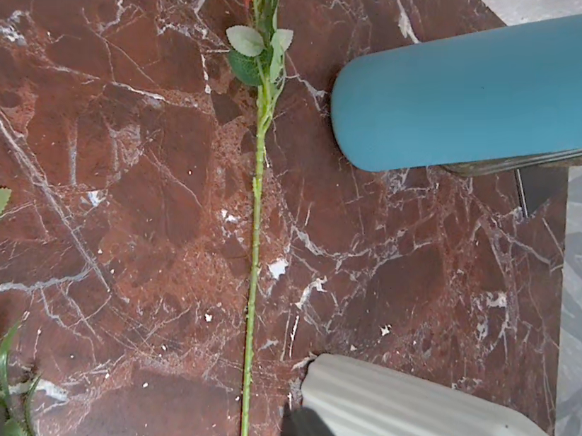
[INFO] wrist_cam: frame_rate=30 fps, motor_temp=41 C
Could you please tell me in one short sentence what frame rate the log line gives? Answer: The log line gives a frame rate of 30 fps.
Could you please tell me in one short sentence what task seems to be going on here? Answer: Someone or a robot seems to be handling or arranging stemmed flowers on a stone surface.
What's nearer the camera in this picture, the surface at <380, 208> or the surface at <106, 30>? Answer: The surface at <106, 30>.
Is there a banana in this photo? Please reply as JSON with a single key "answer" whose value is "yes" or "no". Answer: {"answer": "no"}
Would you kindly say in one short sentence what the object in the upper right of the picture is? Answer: It is a smooth blue object with a rounded end, perhaps a vase or a bottle.
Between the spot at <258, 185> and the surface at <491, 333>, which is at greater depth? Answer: The surface at <491, 333>.
